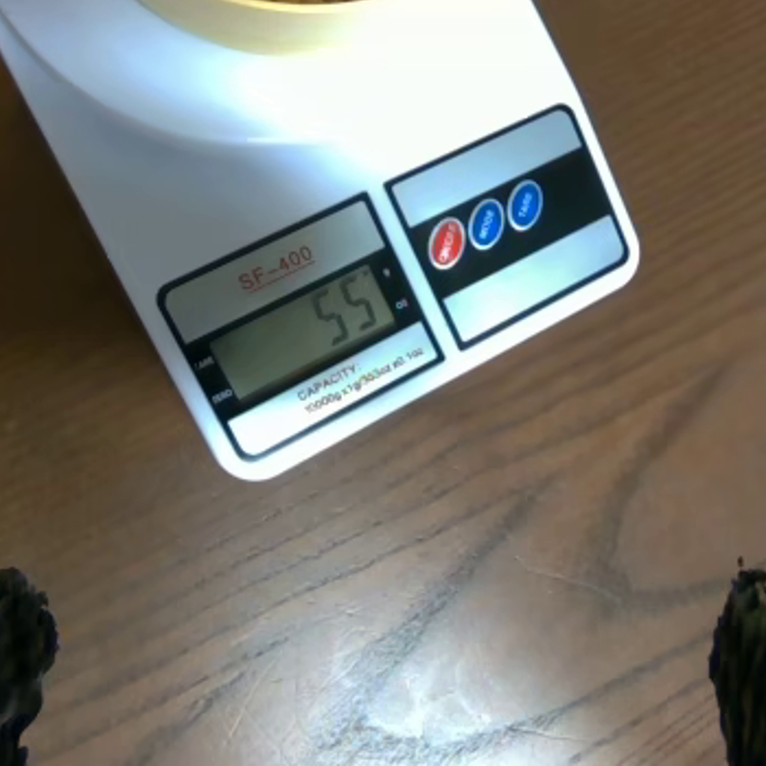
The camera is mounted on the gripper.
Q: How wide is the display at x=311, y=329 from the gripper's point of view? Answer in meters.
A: roughly 0.019m
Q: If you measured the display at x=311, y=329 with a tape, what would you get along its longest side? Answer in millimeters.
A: Approximately 51mm.
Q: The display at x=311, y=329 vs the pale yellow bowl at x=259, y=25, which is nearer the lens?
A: The nearer one is the pale yellow bowl.
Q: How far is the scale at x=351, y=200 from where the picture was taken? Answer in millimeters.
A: Its depth is about 208mm.
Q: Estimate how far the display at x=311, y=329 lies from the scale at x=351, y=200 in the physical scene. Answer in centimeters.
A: About 3.9cm apart.
